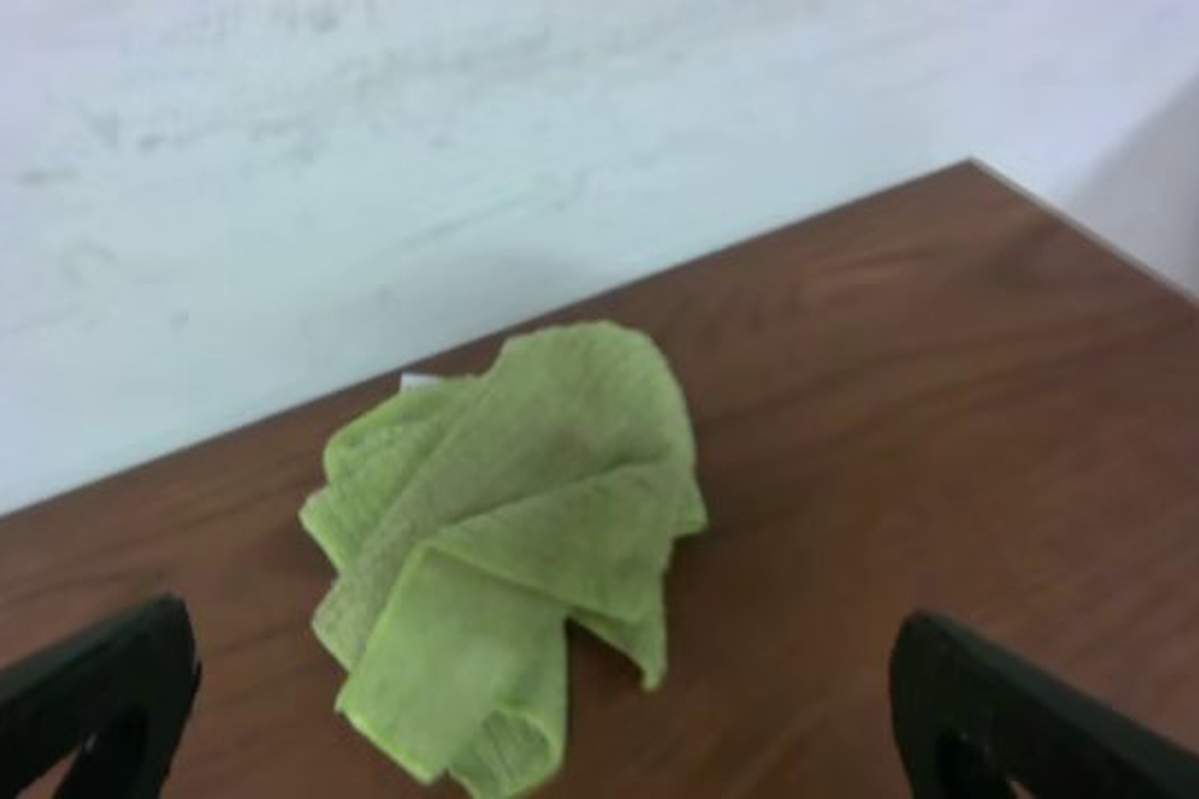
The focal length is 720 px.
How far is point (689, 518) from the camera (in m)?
0.296
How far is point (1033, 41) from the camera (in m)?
0.432
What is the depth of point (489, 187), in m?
0.352
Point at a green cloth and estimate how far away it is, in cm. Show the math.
Location: (507, 502)
Edges: (314, 619), (705, 515)
Size in pixels = √((705 - 314)² + (619 - 515)²) = 405 px
True size ≈ 16.2 cm
Distance = focal length · true size / size in pixels = 720 · 16.2 / 405 = 28.8 cm
